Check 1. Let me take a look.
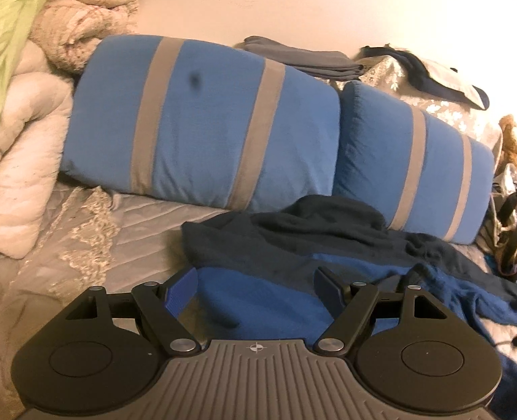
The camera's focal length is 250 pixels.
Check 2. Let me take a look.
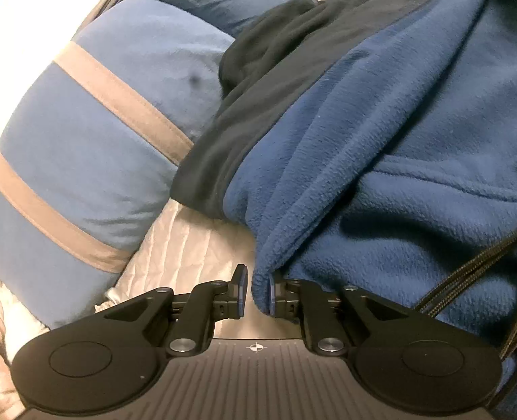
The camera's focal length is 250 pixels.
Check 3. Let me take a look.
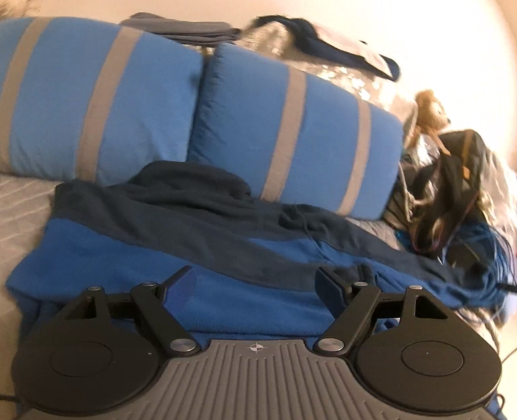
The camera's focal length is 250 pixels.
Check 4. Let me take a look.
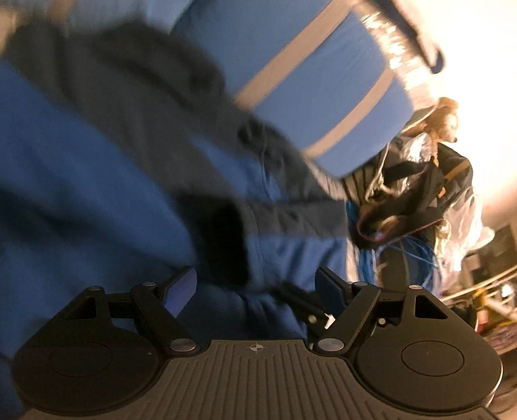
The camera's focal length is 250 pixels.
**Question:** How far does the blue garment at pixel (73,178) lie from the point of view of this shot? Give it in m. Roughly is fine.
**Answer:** 0.17

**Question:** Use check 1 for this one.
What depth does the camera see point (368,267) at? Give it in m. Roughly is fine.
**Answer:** 0.42

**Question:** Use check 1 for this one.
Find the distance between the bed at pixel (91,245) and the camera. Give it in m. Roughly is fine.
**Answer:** 0.34

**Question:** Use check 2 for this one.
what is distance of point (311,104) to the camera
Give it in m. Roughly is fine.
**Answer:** 0.17

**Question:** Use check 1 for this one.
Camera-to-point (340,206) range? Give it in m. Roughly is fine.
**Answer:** 0.50

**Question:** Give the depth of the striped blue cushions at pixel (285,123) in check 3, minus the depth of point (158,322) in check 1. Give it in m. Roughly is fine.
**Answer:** 0.44

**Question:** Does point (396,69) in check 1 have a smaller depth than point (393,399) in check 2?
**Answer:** Nope.

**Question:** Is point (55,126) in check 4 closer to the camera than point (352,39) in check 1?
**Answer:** Yep.

